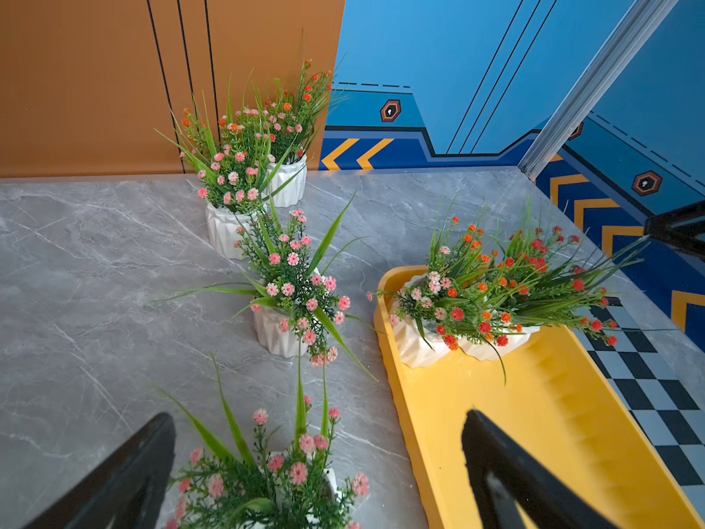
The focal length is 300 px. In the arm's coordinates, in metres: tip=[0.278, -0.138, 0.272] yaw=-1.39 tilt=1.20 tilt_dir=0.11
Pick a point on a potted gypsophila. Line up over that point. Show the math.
Potted gypsophila: at (254, 489)
Spot straight below the gripper: (287, 480)
Offset right in the picture ~ -0.019 m
Offset up in the picture ~ -0.003 m
Picture right, in the arm's axes = (cos(yaw), sin(yaw)) = (cos(-1.39), sin(-1.39)) = (0.180, -0.984)
Picture up, in the arm's axes = (-sin(yaw), cos(yaw)) = (0.984, 0.180)
Move = offset right * picture right + offset up * picture up = -0.019 * (0.180, -0.984) + (-0.003) * (0.984, 0.180) = (-0.006, 0.018) m
Target = tip + move = (0.278, -0.138) + (-0.006, 0.018) = (0.272, -0.120) m
Length of the move = sqrt((-0.006)**2 + 0.018**2) = 0.019 m
Lined up already (within 0.02 m)? 0.019 < 0.02, so yes
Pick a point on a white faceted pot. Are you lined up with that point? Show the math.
White faceted pot: at (222, 225)
Spot straight below the gripper: (287, 480)
Offset right in the picture ~ -0.101 m
Offset up in the picture ~ 0.278 m
Picture right, in the arm's axes = (cos(yaw), sin(yaw)) = (cos(-1.39), sin(-1.39)) = (0.180, -0.984)
Picture up, in the arm's axes = (-sin(yaw), cos(yaw)) = (0.984, 0.180)
Move = offset right * picture right + offset up * picture up = -0.101 * (0.180, -0.984) + 0.278 * (0.984, 0.180) = (0.255, 0.149) m
Target = tip + move = (0.278, -0.138) + (0.255, 0.149) = (0.533, 0.011) m
Length of the move = sqrt(0.255**2 + 0.149**2) = 0.295 m
Lined up (within 0.02 m)? 0.295 >= 0.02, so no
